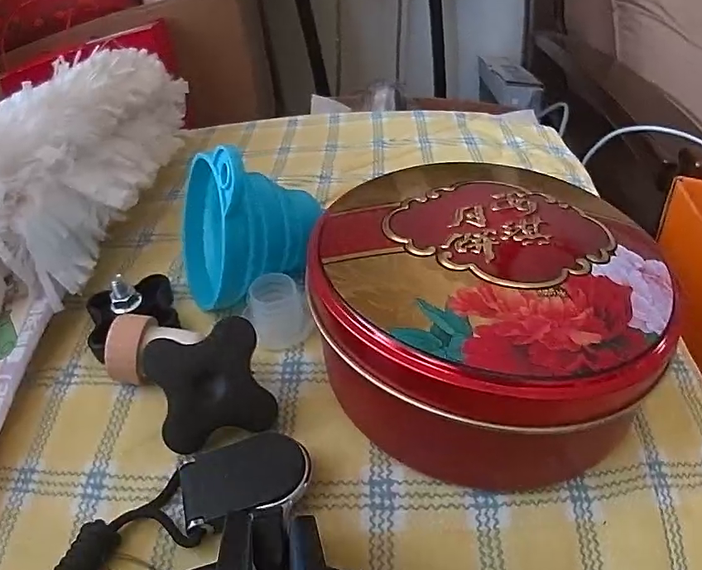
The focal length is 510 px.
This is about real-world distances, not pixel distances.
[request] Distance between the spot at pixel (462, 343) and the spot at pixel (535, 198) please
[reply] around 6.8cm
[request] camera to the spot at pixel (462, 343) distance pls
[reply] around 10.8cm
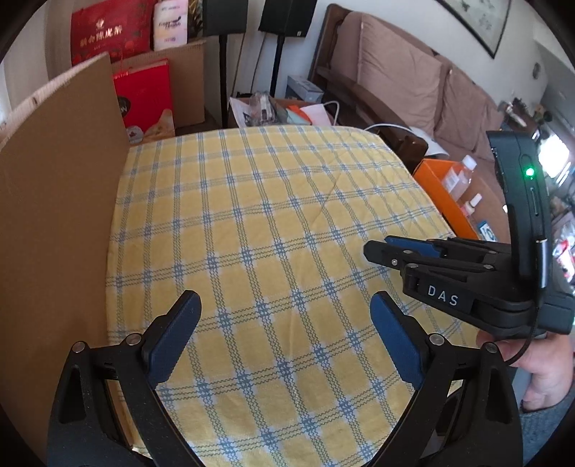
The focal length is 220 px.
[request] Distance between the spot at pixel (106, 175) and the spot at pixel (435, 249) please
[reply] around 30.7cm
[request] camera to the spot at pixel (106, 175) distance pls
[reply] around 15.9cm
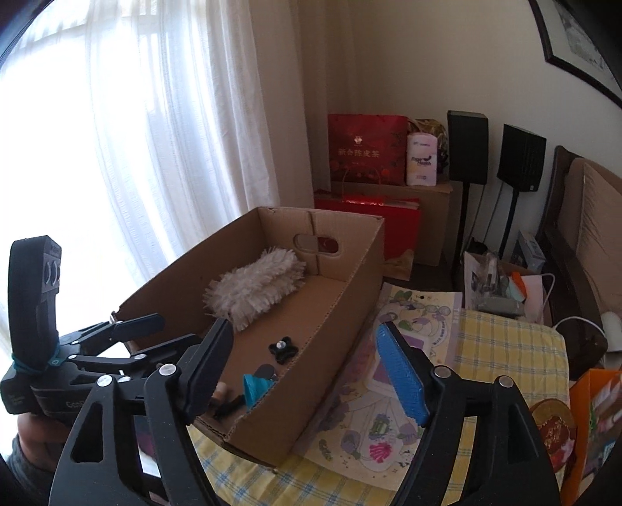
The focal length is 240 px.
[request] Distance between the spot at pixel (219, 108) and the spot at pixel (310, 238) please
[reply] around 31.7cm
[request] camera to the spot at pixel (310, 238) distance pls
[reply] around 43.1cm
